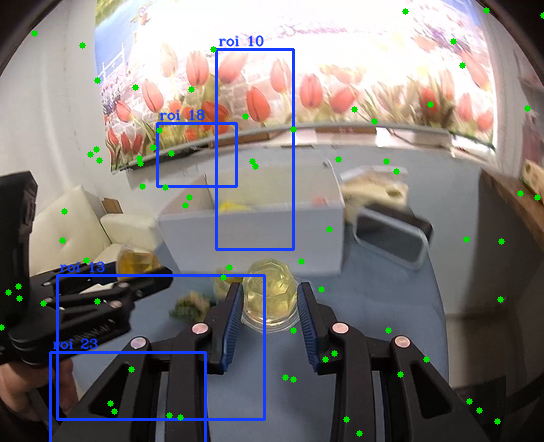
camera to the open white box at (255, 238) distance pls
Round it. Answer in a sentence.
The camera is separated from the open white box at (255, 238) by 29 cm.
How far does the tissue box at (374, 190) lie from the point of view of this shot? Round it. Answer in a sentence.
The distance from the camera to the tissue box at (374, 190) is 34 cm.
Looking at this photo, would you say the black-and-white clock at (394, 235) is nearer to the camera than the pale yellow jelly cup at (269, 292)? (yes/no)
No
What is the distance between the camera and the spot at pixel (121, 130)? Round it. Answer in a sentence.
The photo places the spot at pixel (121, 130) at a depth of 61 cm.
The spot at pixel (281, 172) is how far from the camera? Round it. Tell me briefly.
The spot at pixel (281, 172) sits 43 cm from the camera.
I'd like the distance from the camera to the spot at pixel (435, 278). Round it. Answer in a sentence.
The distance from the camera to the spot at pixel (435, 278) is 25 cm.
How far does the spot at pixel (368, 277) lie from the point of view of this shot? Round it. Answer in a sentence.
The spot at pixel (368, 277) is at a depth of 29 cm.
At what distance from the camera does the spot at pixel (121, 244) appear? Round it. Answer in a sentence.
The range from the camera to the spot at pixel (121, 244) is 104 cm.
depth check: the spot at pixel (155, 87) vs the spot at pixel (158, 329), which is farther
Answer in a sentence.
From the camera's viewpoint, the farther of the spot at pixel (155, 87) and the spot at pixel (158, 329) is the spot at pixel (155, 87).
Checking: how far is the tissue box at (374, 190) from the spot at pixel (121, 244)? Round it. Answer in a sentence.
Measured in 3D, the distance from the tissue box at (374, 190) to the spot at pixel (121, 244) is 129 cm.
